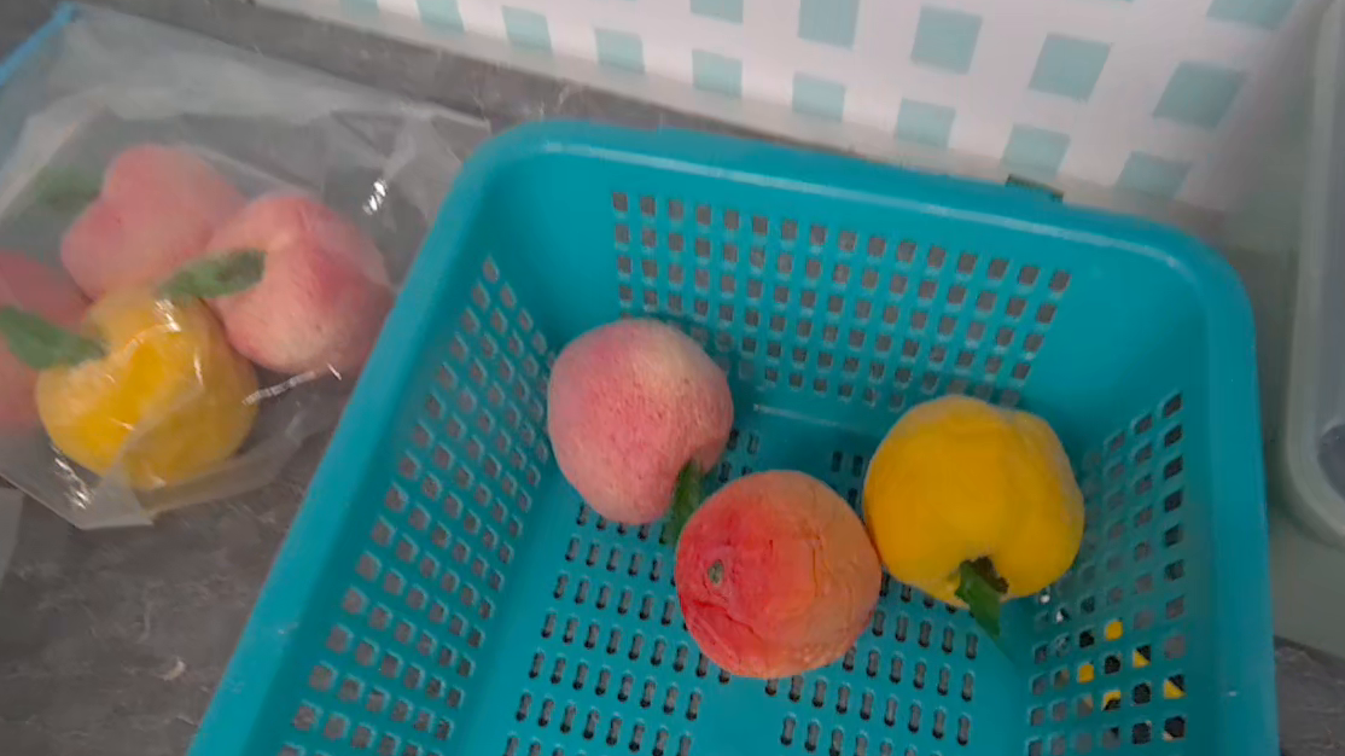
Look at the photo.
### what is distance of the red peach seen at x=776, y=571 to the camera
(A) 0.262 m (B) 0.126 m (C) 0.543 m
A

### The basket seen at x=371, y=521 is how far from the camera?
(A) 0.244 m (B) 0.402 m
A

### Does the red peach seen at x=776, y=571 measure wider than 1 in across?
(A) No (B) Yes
B

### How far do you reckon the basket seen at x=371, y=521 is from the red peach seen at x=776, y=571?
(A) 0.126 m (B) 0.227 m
A

